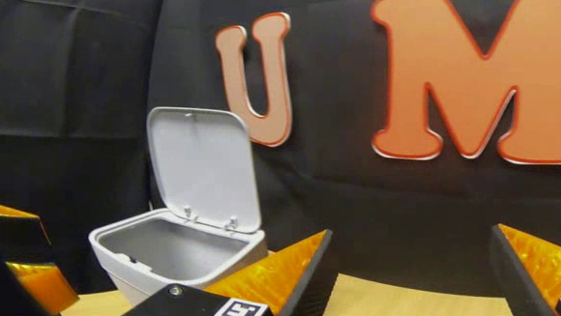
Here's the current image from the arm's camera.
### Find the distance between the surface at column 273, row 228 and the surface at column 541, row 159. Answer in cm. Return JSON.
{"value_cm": 60.2}

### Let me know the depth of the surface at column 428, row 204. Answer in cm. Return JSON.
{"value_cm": 47.5}

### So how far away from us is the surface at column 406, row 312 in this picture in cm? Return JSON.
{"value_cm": 52.2}

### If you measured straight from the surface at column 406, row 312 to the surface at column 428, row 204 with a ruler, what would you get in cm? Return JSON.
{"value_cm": 27.7}

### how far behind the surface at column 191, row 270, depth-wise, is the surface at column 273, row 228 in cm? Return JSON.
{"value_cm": 26.2}

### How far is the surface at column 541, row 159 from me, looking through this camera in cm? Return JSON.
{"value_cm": 32.5}

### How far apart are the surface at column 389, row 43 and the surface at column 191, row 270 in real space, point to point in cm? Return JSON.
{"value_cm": 54.5}

